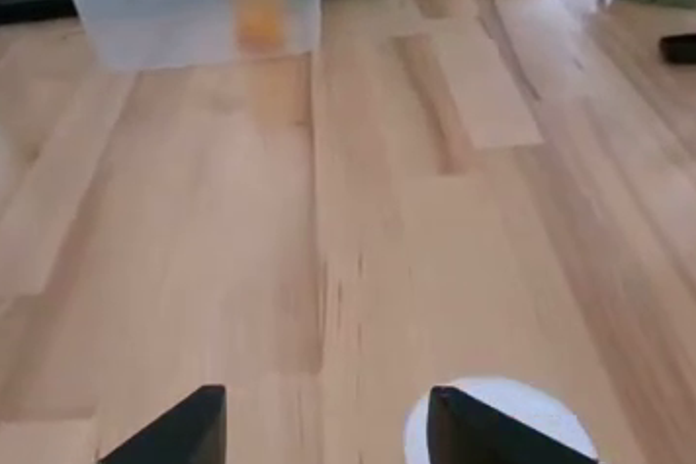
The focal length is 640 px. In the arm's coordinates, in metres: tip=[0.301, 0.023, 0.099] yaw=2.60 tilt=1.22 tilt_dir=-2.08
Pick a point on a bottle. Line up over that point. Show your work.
Bottle: pixel (264, 20)
Going straight down, the gripper lands: below the image
Gap right in the image ≈ -0.026 m
Gap up in the image ≈ 0.430 m
Image right, in the arm's axes = (cos(yaw), sin(yaw)) = (cos(2.60), sin(2.60)) = (-0.857, 0.516)
Image up, in the arm's axes = (-sin(yaw), cos(yaw)) = (-0.516, -0.857)
Move = gap right × image right + gap up × image up = -0.026 × (-0.857, 0.516) + 0.430 × (-0.516, -0.857) = (-0.200, -0.382) m
Target = tip + move = (0.301, 0.023) + (-0.200, -0.382) = (0.101, -0.359) m
Distance to move = √((-0.200)² + (-0.382)²) = 0.431 m
Lined up already (within 0.02 m)? 0.431 ≥ 0.02, so no
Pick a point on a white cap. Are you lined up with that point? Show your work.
White cap: pixel (511, 396)
Going straight down, the gripper lands: below the image
Gap right in the image ≈ 0.046 m
Gap up in the image ≈ 0.038 m
Image right, in the arm's axes = (cos(yaw), sin(yaw)) = (cos(2.60), sin(2.60)) = (-0.857, 0.516)
Image up, in the arm's axes = (-sin(yaw), cos(yaw)) = (-0.516, -0.857)
Move = gap right × image right + gap up × image up = 0.046 × (-0.857, 0.516) + 0.038 × (-0.516, -0.857) = (-0.059, -0.009) m
Target = tip + move = (0.301, 0.023) + (-0.059, -0.009) = (0.242, 0.014) m
Distance to move = √((-0.059)² + (-0.009)²) = 0.060 m
Lined up (within 0.02 m)? 0.060 ≥ 0.02, so no
